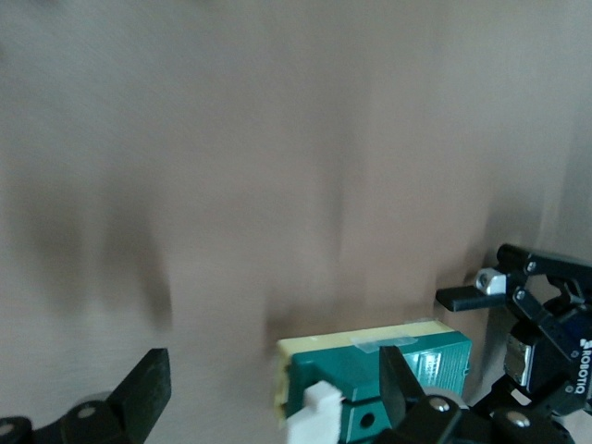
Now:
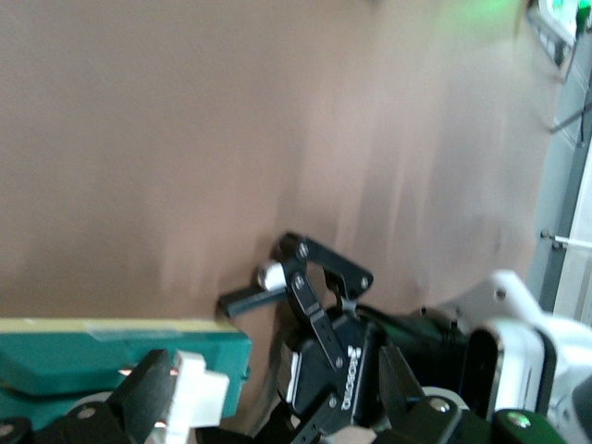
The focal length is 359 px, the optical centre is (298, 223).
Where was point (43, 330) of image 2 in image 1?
[332, 345]
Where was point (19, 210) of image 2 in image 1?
[305, 260]
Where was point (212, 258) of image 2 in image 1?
[427, 271]
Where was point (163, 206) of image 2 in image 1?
[391, 236]
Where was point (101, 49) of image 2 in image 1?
[344, 122]
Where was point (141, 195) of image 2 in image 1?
[376, 231]
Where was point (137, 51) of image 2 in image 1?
[367, 114]
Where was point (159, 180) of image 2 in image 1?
[388, 216]
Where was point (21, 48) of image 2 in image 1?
[299, 141]
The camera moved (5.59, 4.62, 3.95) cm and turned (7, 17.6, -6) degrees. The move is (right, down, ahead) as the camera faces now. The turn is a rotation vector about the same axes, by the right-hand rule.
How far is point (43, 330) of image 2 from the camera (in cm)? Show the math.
In image 1: (332, 345)
Lens distortion: small
Corrected for the turn = (332, 345) rotated by (-7, -17.6, 6) degrees = (203, 397)
Parallax in x = 203 - 43 = 160 px
Pixels from centre = 203 - 298 = -95 px
Depth = (focal length * move right - pixels from centre * move ahead) / parallax = (359 * 5.59 - (-95) * 3.95) / 160 = (2006.81 - (-375.25)) / 160 = 2382.06 / 160 = 14.9 cm
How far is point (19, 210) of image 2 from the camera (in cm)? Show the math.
In image 1: (305, 260)
Lens distortion: small
Corrected for the turn = (305, 260) rotated by (-7, -17.6, 6) degrees = (184, 303)
Parallax in x = 184 - 19 = 165 px
Pixels from centre = 184 - 298 = -114 px
Depth = (focal length * move right - pixels from centre * move ahead) / parallax = (359 * 5.59 - (-114) * 3.95) / 165 = (2006.81 - (-450.3)) / 165 = 2457.11 / 165 = 14.9 cm
